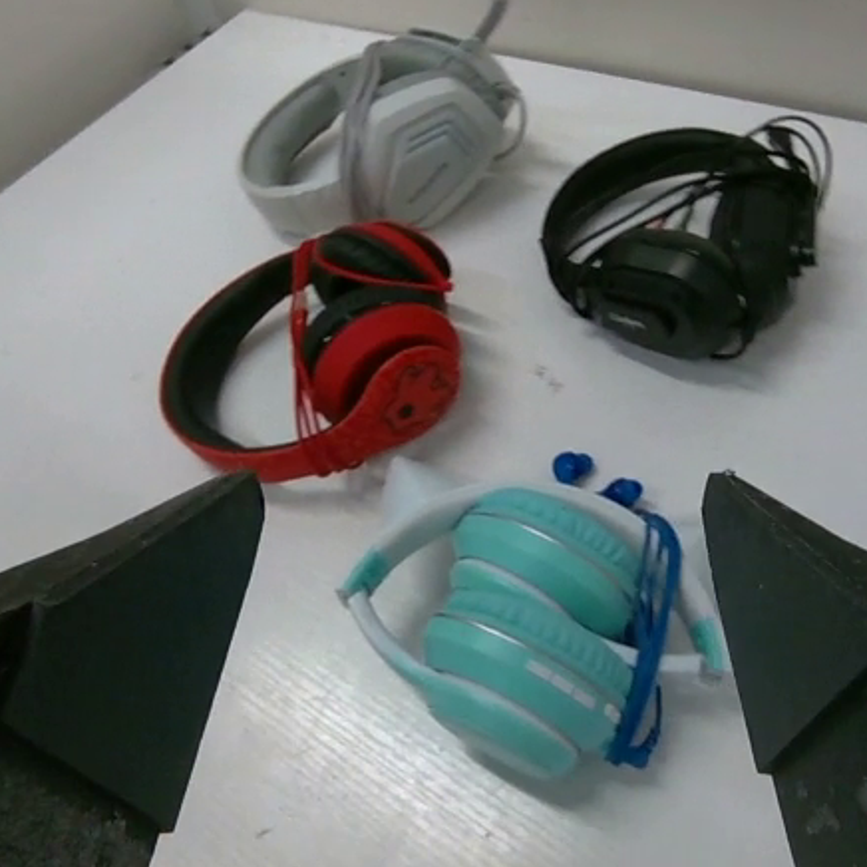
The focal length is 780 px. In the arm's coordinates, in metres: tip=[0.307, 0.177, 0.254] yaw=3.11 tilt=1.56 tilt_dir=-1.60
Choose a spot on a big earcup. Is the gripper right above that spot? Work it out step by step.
Big earcup: pixel (520, 655)
Where the gripper would land: (583, 766)
Error right in the picture: about -0.019 m
Error up in the picture: about 0.031 m
Picture right, in the arm's axes = (cos(yaw), sin(yaw)) = (cos(3.11), sin(3.11)) = (-1.000, 0.032)
Picture up, in the arm's axes = (-sin(yaw), cos(yaw)) = (-0.032, -1.000)
Move = error right * picture right + error up * picture up = -0.019 * (-1.000, 0.032) + 0.031 * (-0.032, -1.000) = (0.018, -0.032) m
New position = tip + move = (0.307, 0.177) + (0.018, -0.032) = (0.325, 0.145) m
Distance to move = sqrt(0.018^2 + (-0.032)^2) = 0.037 m
Lined up (within 0.02 m)? 0.037 >= 0.02, so no
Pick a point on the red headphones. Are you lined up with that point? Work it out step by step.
Red headphones: pixel (378, 356)
Where the gripper would land: (583, 766)
Error right in the picture: about -0.092 m
Error up in the picture: about 0.190 m
Picture right, in the arm's axes = (cos(yaw), sin(yaw)) = (cos(3.11), sin(3.11)) = (-1.000, 0.032)
Picture up, in the arm's axes = (-sin(yaw), cos(yaw)) = (-0.032, -1.000)
Move = error right * picture right + error up * picture up = -0.092 * (-1.000, 0.032) + 0.190 * (-0.032, -1.000) = (0.086, -0.193) m
New position = tip + move = (0.307, 0.177) + (0.086, -0.193) = (0.393, -0.016) m
Distance to move = sqrt(0.086^2 + (-0.193)^2) = 0.211 m
Lined up (within 0.02 m)? 0.211 >= 0.02, so no
